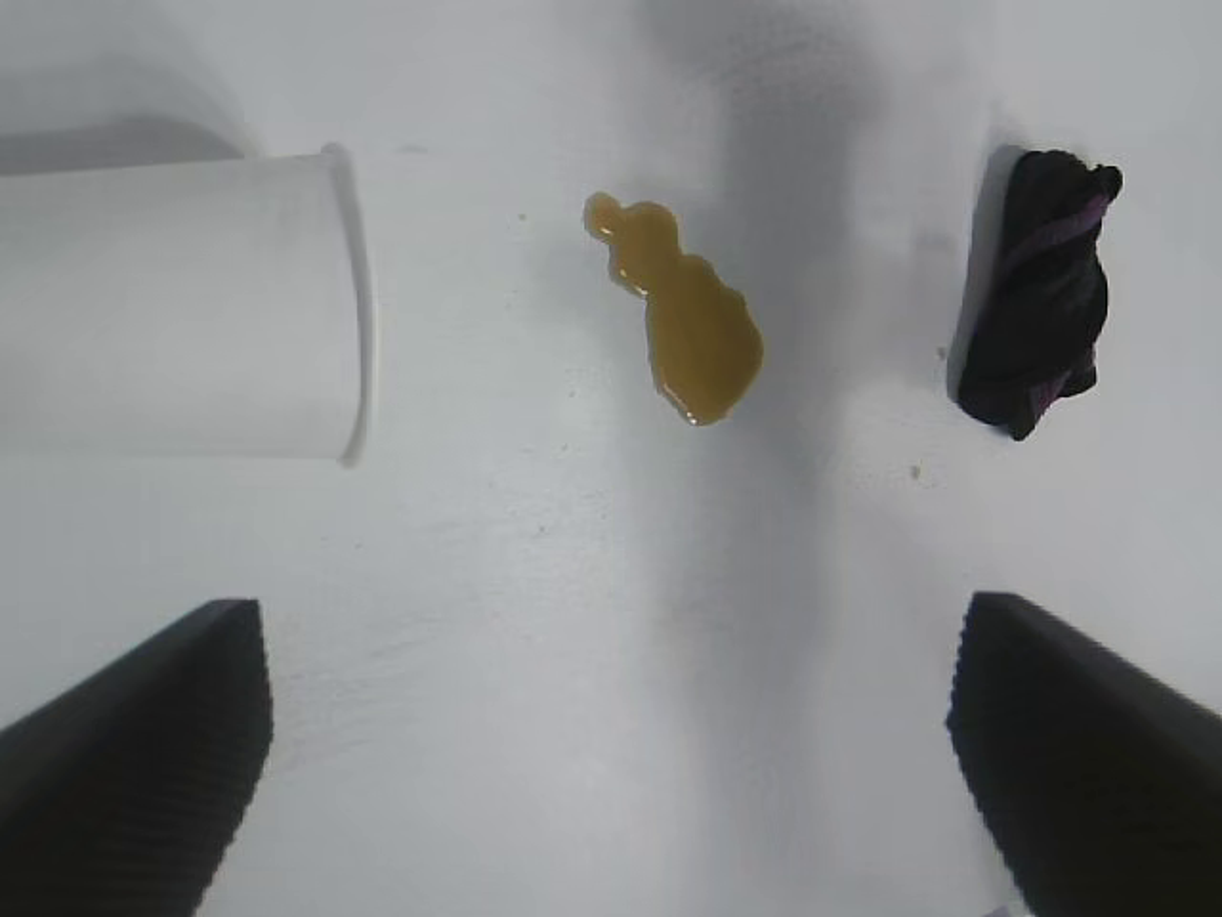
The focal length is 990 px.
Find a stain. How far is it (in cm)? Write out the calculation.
Pixel: (707, 344)
Edge pixels: (638, 202), (730, 410)
Apparent span = √((730 − 638)² + (410 − 202)²) = 227 px
Real span ≈ 7.5 cm
Distance = focal length × real span ÷ apparent span = 990 × 7.5 ÷ 227 = 32.7 cm
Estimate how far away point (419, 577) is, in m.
0.274
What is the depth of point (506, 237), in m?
0.275
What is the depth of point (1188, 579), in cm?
52.2
